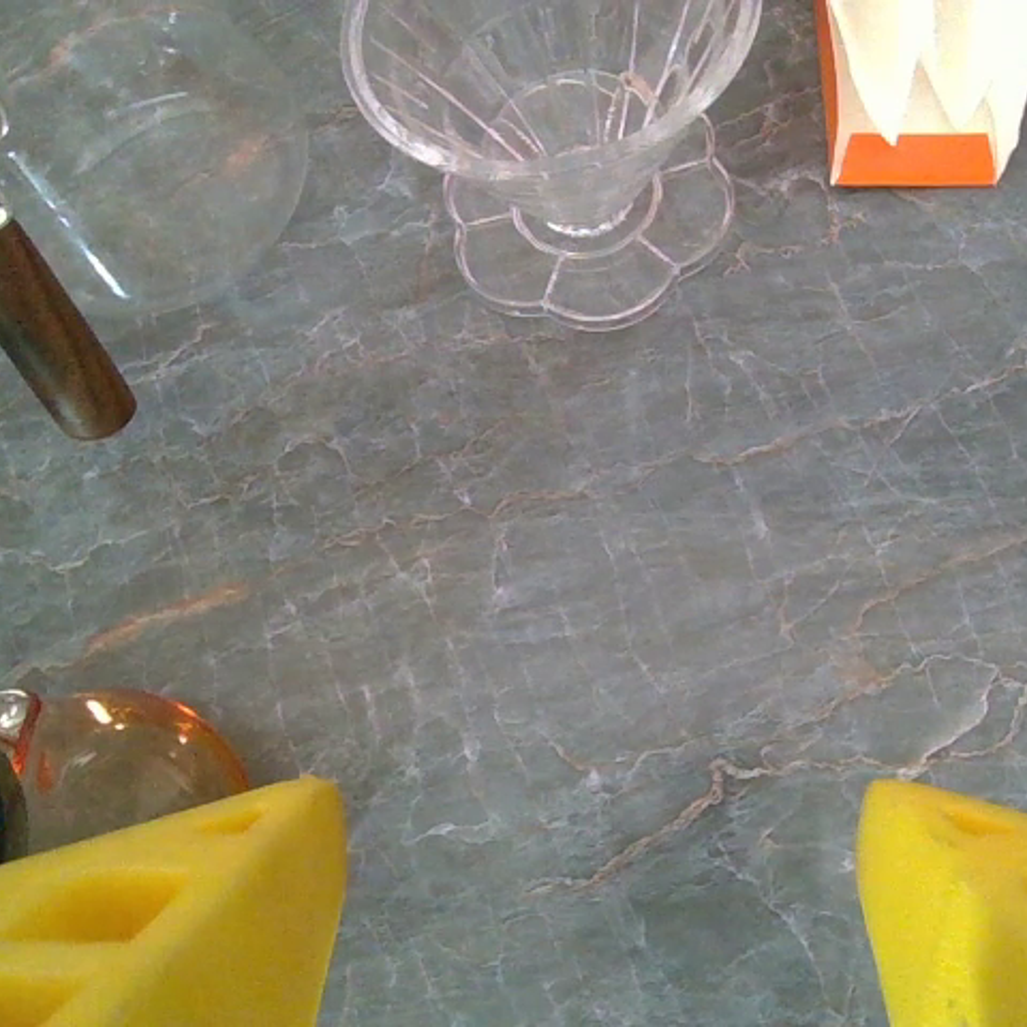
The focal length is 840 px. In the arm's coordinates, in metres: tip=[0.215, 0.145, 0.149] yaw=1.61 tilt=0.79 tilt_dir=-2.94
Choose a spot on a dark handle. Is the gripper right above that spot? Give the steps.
Dark handle: at (3, 277)
Going straight down, the gripper lands at: (683, 801)
Offset right in the picture ≈ -0.161 m
Offset up in the picture ≈ 0.124 m
Picture right, in the arm's axes = (cos(yaw), sin(yaw)) = (cos(1.61), sin(1.61)) = (-0.039, 0.999)
Picture up, in the arm's axes = (-sin(yaw), cos(yaw)) = (-0.999, -0.039)
Move = offset right × picture right + offset up × picture up = -0.161 × (-0.039, 0.999) + 0.124 × (-0.999, -0.039) = (-0.118, -0.166) m
Goal = tip + move = (0.215, 0.145) + (-0.118, -0.166) = (0.097, -0.021) m
Length of the move = √((-0.118)² + (-0.166)²) = 0.204 m
Lined up (within 0.02 m)? 0.204 ≥ 0.02, so no
